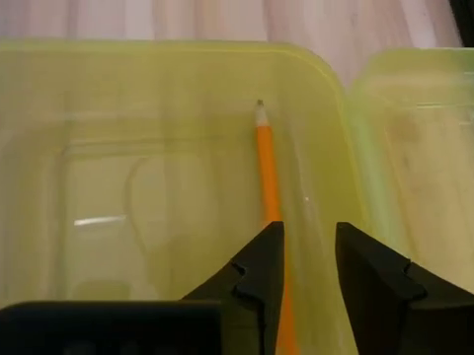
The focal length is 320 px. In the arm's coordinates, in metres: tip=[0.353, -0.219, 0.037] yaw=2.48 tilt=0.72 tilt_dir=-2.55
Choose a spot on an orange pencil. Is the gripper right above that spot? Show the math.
Orange pencil: at (267, 168)
Spot straight below the gripper: (287, 245)
Error right in the picture ≈ -0.011 m
Error up in the picture ≈ 0.033 m
Picture right, in the arm's axes = (cos(yaw), sin(yaw)) = (cos(2.48), sin(2.48)) = (-0.789, 0.614)
Picture up, in the arm's axes = (-sin(yaw), cos(yaw)) = (-0.614, -0.789)
Move = error right × picture right + error up × picture up = -0.011 × (-0.789, 0.614) + 0.033 × (-0.614, -0.789) = (-0.012, -0.033) m
Goal = tip + move = (0.353, -0.219) + (-0.012, -0.033) = (0.341, -0.252) m
Length of the move = √((-0.012)² + (-0.033)²) = 0.035 m
Lined up (within 0.02 m)? 0.035 ≥ 0.02, so no
